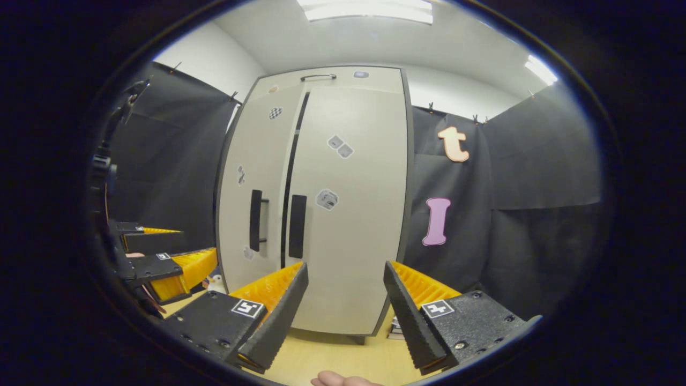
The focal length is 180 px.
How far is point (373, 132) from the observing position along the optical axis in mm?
314

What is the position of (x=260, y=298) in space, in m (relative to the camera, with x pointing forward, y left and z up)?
(0.077, 0.051, -0.070)

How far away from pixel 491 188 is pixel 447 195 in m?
0.318

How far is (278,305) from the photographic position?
0.242 ft

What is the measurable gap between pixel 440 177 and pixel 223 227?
968mm

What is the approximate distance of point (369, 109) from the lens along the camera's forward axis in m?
0.320

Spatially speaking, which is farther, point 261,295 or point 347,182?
point 347,182

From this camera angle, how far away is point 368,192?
1.017 ft

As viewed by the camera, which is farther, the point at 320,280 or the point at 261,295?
the point at 320,280

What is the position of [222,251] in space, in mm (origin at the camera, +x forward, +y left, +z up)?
(399, 373, -186)

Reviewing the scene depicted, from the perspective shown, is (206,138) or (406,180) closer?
(406,180)

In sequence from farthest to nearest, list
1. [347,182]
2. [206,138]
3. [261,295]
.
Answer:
[206,138] → [347,182] → [261,295]

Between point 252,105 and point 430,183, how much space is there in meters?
0.865

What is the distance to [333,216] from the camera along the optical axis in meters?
0.308

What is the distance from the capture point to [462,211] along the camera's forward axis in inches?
30.09

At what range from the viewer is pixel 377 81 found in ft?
1.096

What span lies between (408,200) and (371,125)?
0.185 metres

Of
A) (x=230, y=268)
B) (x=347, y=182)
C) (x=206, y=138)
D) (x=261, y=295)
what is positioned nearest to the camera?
(x=261, y=295)

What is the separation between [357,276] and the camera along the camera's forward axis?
310 millimetres

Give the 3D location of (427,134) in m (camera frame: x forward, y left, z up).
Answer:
(0.821, -0.466, 0.402)

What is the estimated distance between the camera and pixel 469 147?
74.2 centimetres

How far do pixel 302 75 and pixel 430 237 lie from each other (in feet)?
3.207

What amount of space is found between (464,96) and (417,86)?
14.12 inches
